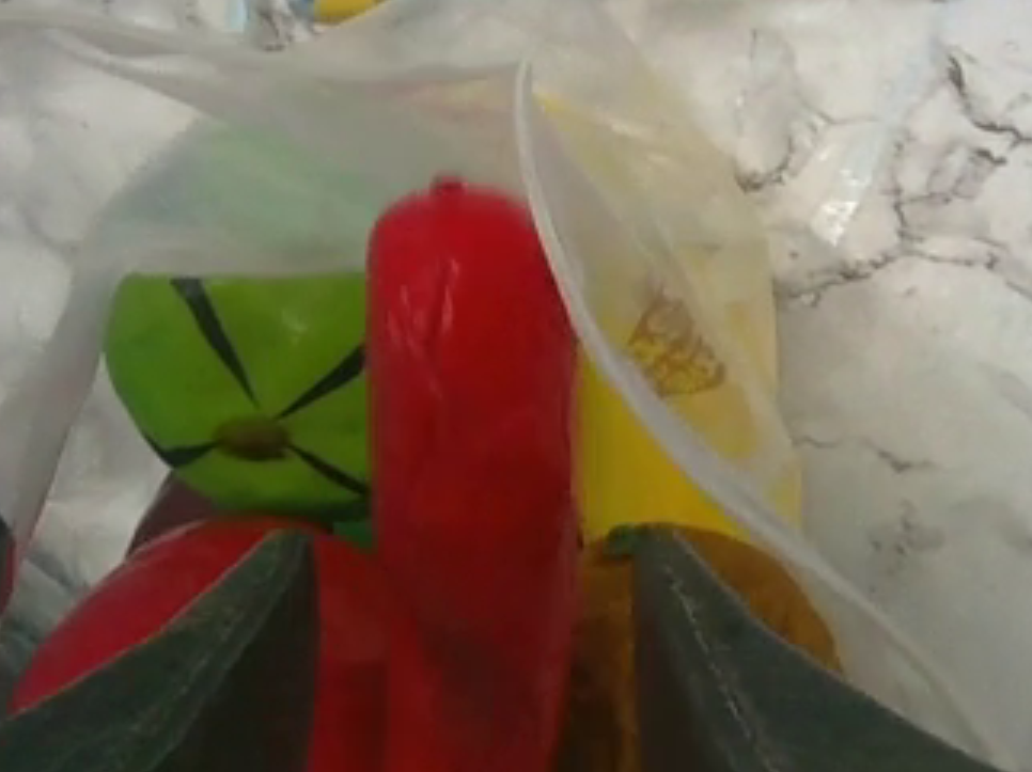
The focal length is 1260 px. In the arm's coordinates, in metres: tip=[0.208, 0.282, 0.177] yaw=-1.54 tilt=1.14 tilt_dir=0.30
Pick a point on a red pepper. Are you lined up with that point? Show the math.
Red pepper: at (472, 353)
Where the gripper would land, going straight down: (476, 560)
Error right in the picture ≈ 0.008 m
Error up in the picture ≈ 0.022 m
Picture right, in the arm's axes = (cos(yaw), sin(yaw)) = (cos(-1.54), sin(-1.54)) = (0.031, -1.000)
Picture up, in the arm's axes = (-sin(yaw), cos(yaw)) = (1.000, 0.031)
Move = error right × picture right + error up × picture up = 0.008 × (0.031, -1.000) + 0.022 × (1.000, 0.031) = (0.022, -0.007) m
Target = tip + move = (0.208, 0.282) + (0.022, -0.007) = (0.230, 0.275) m
Length of the move = √(0.022² + (-0.007)²) = 0.023 m
Lined up (within 0.02 m)? 0.023 ≥ 0.02, so no
